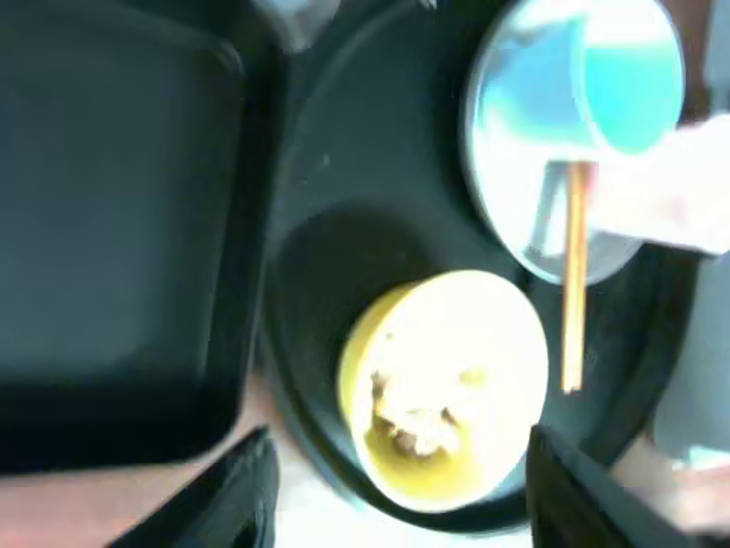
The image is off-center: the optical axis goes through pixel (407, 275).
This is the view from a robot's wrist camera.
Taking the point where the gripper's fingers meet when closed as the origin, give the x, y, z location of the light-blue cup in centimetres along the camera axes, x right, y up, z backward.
(7.8, 13.0, -12.2)
